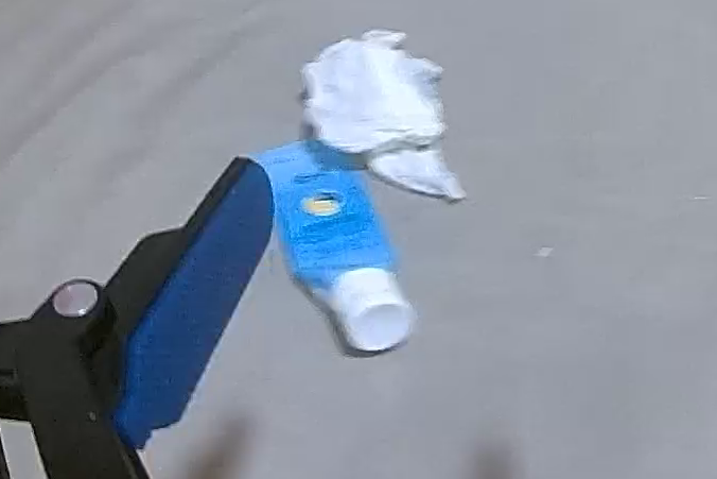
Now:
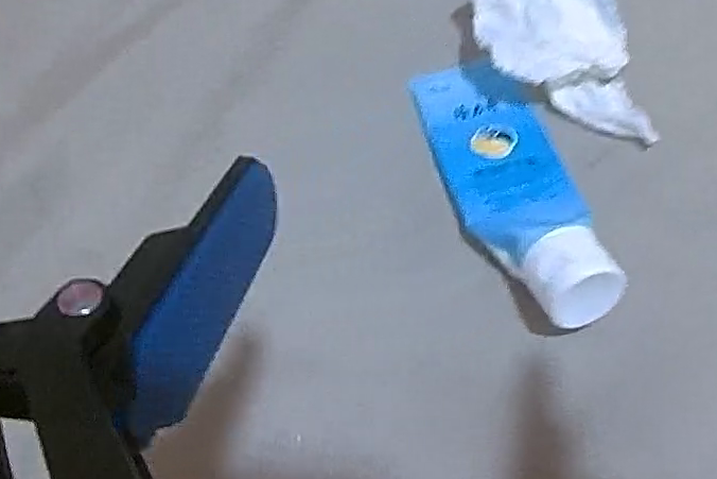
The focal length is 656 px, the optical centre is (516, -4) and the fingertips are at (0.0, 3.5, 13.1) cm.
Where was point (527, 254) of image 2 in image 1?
[334, 291]
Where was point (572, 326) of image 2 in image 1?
[371, 349]
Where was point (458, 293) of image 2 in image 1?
[288, 323]
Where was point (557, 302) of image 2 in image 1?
[353, 328]
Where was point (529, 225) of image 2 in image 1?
[346, 269]
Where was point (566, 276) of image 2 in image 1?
[357, 307]
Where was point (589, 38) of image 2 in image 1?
[405, 112]
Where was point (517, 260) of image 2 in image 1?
[328, 296]
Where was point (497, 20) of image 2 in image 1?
[330, 100]
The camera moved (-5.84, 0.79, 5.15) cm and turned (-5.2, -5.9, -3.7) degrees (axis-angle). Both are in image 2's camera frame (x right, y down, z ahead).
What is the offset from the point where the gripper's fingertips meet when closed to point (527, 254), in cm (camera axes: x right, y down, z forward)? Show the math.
Match in image 1: (334, 291)
Lens distortion: too large to triangulate
Estimated depth ≈ 20.1 cm
Right of the camera ≈ 0.4 cm
Down from the camera ≈ 8.4 cm
Offset = (right, down, depth) − fingertips = (0.4, 8.4, 20.1) − (0.0, 3.5, 13.1) = (0.4, 4.9, 7.0) cm
Between the fingers? no
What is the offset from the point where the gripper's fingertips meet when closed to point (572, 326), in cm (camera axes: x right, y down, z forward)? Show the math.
Match in image 1: (371, 349)
Lens distortion: too large to triangulate
Estimated depth ≈ 19.2 cm
Right of the camera ≈ 1.8 cm
Down from the camera ≈ 10.7 cm
Offset = (right, down, depth) − fingertips = (1.8, 10.7, 19.2) − (0.0, 3.5, 13.1) = (1.8, 7.2, 6.1) cm
Between the fingers? no
